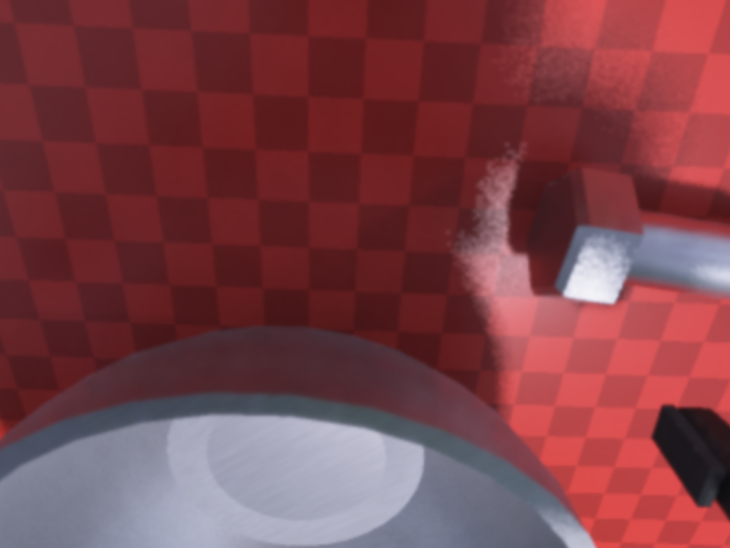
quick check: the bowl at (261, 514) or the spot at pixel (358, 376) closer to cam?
spot at pixel (358, 376)

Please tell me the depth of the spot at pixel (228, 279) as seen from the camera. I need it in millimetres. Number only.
101

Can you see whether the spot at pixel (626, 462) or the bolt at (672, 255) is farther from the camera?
spot at pixel (626, 462)

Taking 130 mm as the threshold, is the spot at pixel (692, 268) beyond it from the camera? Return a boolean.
False

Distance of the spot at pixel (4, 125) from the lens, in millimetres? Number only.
89

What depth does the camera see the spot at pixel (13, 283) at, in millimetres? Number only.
101

